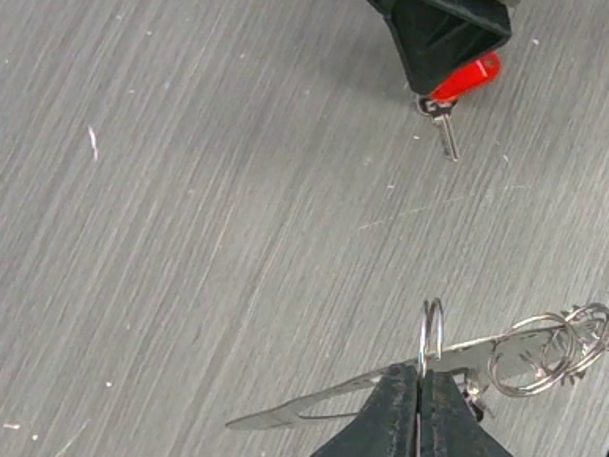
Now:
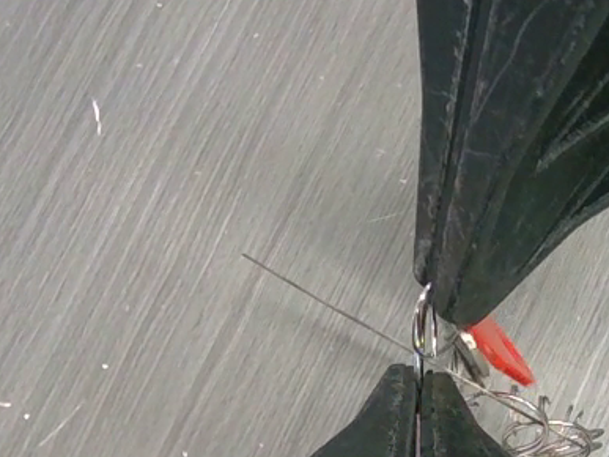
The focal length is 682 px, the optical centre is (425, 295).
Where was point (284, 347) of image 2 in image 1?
[281, 356]
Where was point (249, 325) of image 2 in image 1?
[246, 336]
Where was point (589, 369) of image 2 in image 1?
[584, 361]
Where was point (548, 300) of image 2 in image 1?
[539, 295]
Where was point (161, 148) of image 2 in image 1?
[155, 170]
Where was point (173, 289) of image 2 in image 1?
[172, 305]
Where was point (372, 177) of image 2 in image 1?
[360, 184]
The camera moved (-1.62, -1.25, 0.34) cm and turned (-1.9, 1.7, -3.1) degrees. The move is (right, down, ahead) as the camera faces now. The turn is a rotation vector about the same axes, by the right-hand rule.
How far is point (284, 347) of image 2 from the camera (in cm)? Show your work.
In image 1: (281, 356)
Lens distortion: small
With the camera's turn undone = (281, 356) rotated by (1.9, -1.7, 3.1) degrees = (258, 325)
Parallax in x = 258 − 284 = -26 px
Pixels from centre = 258 − 425 = -167 px
Depth = (focal length × move right − pixels from centre × move ahead) ÷ parallax = (682 × (-1.62) − (-167) × 0.34) ÷ (-26) = (-1104.84 − (-56.78)) ÷ (-26) = -1048.06 ÷ (-26) = 40.3 cm
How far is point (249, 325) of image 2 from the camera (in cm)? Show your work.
In image 1: (246, 336)
Lens distortion: small
With the camera's turn undone = (246, 336) rotated by (1.9, -1.7, 3.1) degrees = (223, 303)
Parallax in x = 223 − 249 = -26 px
Pixels from centre = 223 − 425 = -202 px
Depth = (focal length × move right − pixels from centre × move ahead) ÷ parallax = (682 × (-1.62) − (-202) × 0.34) ÷ (-26) = (-1104.84 − (-68.68)) ÷ (-26) = -1036.16 ÷ (-26) = 39.9 cm
